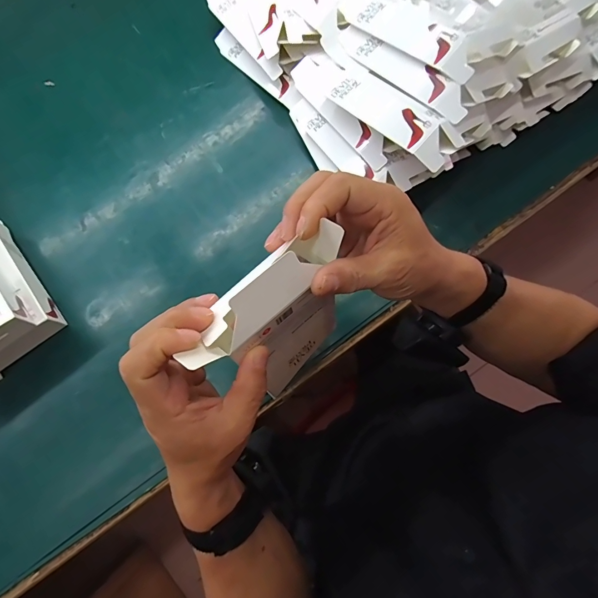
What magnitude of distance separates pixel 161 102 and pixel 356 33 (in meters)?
0.289

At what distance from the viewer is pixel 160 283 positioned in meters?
0.451

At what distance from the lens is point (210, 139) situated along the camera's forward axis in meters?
0.509

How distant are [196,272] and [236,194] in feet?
0.399

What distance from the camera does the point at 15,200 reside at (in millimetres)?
490

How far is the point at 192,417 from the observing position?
0.761 ft

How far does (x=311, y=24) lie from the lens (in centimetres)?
46.7

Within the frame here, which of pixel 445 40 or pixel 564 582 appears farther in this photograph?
pixel 445 40

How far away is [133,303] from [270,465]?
268mm

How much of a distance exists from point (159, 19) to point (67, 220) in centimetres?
35.9

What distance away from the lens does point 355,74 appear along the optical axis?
1.394ft

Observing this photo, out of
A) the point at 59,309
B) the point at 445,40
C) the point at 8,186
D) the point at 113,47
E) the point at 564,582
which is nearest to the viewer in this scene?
the point at 564,582

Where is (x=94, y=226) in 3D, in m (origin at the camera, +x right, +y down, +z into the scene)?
(-0.276, -0.097, 0.473)

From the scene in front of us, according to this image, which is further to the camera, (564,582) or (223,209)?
(223,209)

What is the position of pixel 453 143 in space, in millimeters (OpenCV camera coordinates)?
(161, -163, 384)

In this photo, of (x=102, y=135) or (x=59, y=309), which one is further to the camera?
(x=102, y=135)

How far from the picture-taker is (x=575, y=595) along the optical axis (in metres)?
0.162

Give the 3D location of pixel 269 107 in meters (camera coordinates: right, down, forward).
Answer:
(-0.043, -0.275, 0.516)

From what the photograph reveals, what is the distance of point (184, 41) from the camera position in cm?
55.3

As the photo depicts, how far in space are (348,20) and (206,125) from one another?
224 mm

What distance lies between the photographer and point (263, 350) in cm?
25.3

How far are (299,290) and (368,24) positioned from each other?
1.232 ft

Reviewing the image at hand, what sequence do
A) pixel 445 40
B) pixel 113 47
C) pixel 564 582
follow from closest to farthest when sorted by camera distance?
pixel 564 582 → pixel 445 40 → pixel 113 47
